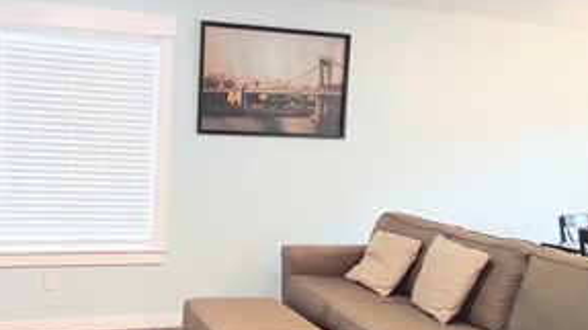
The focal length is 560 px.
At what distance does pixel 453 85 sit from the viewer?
4.83m

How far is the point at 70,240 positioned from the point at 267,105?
1.68 m

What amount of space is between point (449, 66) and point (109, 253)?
3.02 m

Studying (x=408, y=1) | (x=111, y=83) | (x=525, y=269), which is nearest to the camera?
(x=525, y=269)

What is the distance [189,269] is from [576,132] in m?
3.53

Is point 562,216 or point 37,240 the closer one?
point 37,240

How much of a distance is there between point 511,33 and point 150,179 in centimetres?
319

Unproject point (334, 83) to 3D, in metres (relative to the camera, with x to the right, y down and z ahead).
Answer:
(0.25, -0.60, 4.32)

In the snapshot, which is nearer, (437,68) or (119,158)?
(119,158)

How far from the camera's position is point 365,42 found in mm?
4445

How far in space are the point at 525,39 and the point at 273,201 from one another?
2.53m

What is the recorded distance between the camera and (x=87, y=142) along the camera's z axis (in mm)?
3466

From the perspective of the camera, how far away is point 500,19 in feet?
16.4

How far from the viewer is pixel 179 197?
3.79 metres

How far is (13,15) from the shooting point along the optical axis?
10.3ft

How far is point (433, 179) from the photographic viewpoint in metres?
4.81

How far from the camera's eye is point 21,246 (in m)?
3.28

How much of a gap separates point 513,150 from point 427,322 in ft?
8.58

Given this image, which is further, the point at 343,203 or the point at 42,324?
the point at 343,203

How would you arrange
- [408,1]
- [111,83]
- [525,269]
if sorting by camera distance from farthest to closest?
[408,1]
[111,83]
[525,269]

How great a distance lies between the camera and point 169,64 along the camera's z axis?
12.1 ft

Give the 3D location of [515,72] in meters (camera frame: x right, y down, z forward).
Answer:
(1.69, -0.74, 5.10)

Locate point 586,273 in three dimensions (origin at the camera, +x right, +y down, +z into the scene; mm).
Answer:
(1177, 464, 2704)
